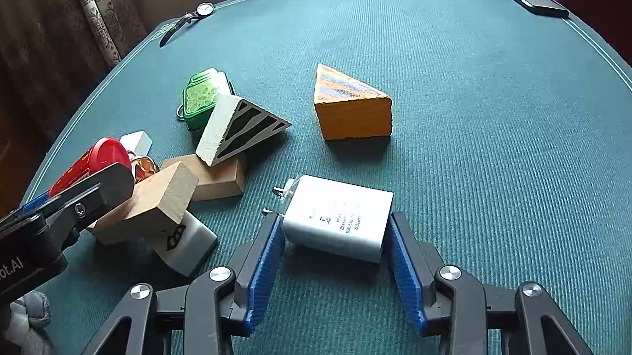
Quick check: width of the white charger? No need to be exact. Answer: Around 3 centimetres across.
How far back from the lens is the white charger? No need to be exact. Answer: Roughly 11 centimetres from the viewpoint.
Can you estimate how long the white charger is? No need to be exact. Answer: Roughly 4 centimetres.
